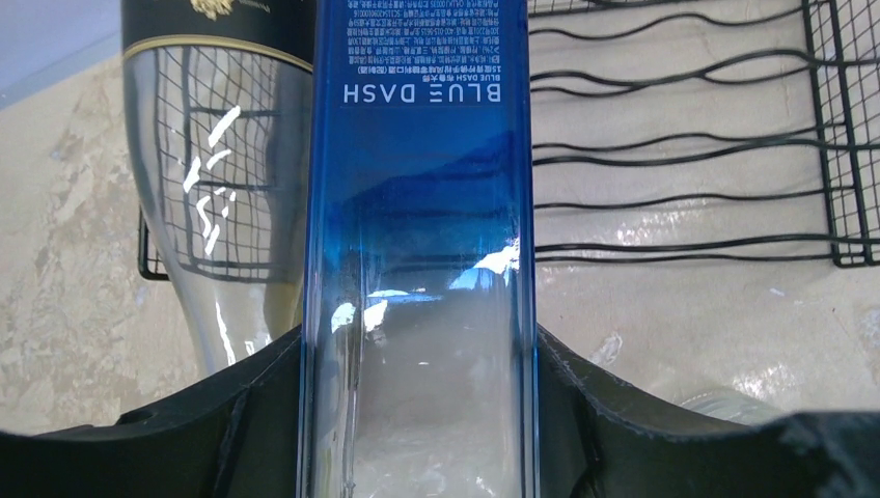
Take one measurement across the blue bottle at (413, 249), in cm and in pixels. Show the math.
Physical span ≈ 5.7 cm
Edges: (307, 249), (531, 249)
Span in pixels = 531 − 307 = 224 px
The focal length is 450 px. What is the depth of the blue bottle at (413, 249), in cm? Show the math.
Depth = focal length × physical span ÷ span in pixels = 450 × 5.7 ÷ 224 = 11.5 cm
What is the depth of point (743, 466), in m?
0.043
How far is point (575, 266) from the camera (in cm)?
30.9
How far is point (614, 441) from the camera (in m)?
0.067
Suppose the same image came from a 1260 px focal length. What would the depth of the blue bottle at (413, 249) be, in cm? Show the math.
Depth = focal length × physical span ÷ span in pixels = 1260 × 5.7 ÷ 224 = 32.1 cm
